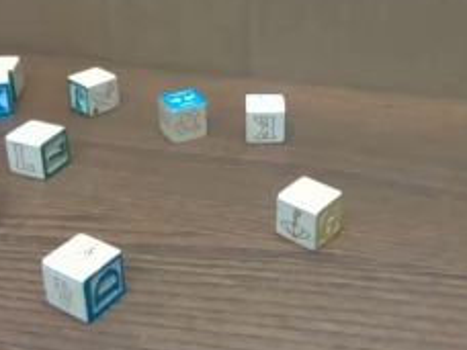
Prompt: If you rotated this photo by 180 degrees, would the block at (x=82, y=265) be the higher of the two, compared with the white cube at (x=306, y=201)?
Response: Yes

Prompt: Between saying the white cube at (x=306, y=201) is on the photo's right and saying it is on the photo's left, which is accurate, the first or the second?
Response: The first

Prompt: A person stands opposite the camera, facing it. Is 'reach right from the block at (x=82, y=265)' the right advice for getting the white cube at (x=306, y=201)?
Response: No

